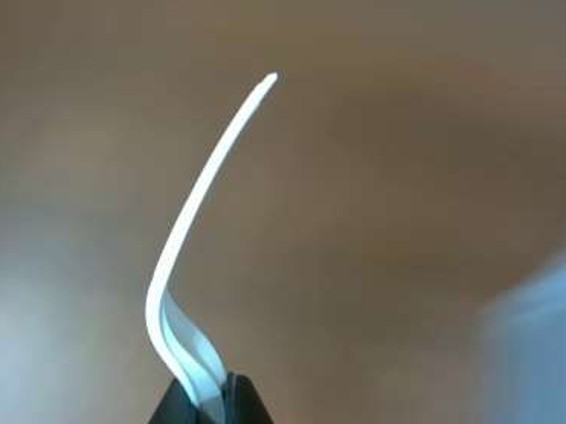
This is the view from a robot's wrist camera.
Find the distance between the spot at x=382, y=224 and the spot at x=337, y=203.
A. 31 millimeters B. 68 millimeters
A.
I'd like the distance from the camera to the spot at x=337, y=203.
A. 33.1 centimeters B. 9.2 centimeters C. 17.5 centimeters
A.
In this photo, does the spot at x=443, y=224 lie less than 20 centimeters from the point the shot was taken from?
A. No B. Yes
A.
